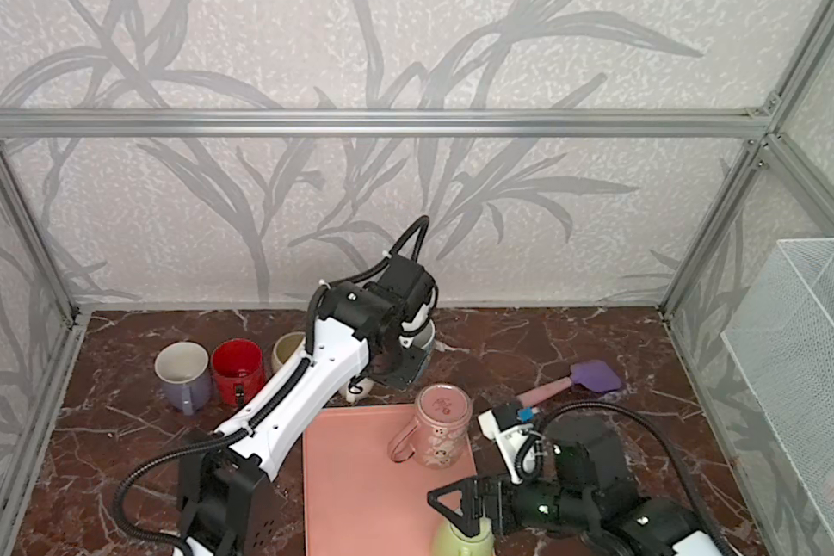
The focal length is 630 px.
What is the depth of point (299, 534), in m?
0.930
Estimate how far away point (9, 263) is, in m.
1.091
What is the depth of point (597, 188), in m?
1.086
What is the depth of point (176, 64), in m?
0.919
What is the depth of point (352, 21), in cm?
88.2
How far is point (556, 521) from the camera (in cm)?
68.8
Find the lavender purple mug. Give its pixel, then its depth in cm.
(182, 367), 106.1 cm
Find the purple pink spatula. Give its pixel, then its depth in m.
(596, 375), 1.140 m
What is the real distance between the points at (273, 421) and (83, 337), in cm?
74.2
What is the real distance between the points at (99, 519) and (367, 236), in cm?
66.0
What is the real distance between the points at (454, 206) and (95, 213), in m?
0.632
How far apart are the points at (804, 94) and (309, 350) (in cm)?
84.1
